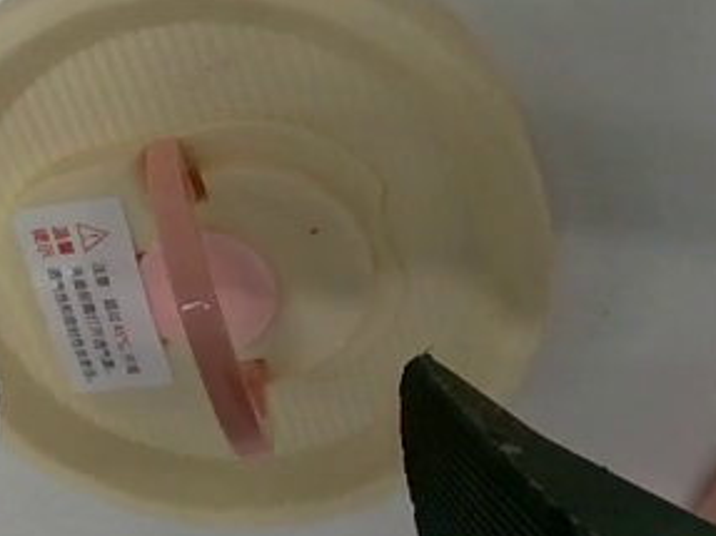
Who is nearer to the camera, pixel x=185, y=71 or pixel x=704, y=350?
Closer: pixel x=185, y=71
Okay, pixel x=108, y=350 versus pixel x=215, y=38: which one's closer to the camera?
Pixel x=215, y=38 is closest.
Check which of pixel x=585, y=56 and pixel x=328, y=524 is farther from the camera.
Pixel x=328, y=524 is further.
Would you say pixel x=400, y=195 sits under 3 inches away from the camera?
No
